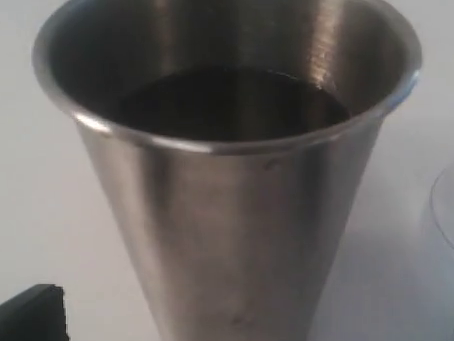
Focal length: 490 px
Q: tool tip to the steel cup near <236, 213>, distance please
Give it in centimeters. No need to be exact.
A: 3
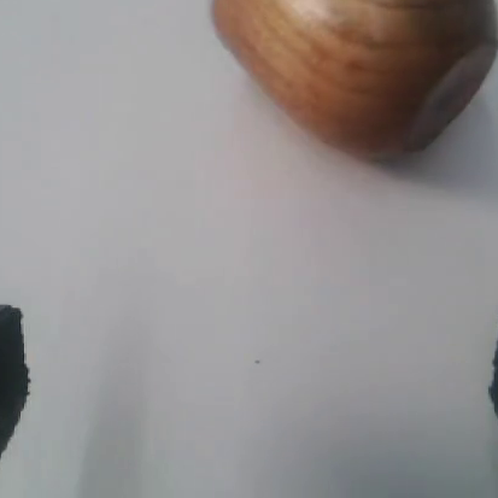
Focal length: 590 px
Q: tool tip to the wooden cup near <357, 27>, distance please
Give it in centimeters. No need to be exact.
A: 9
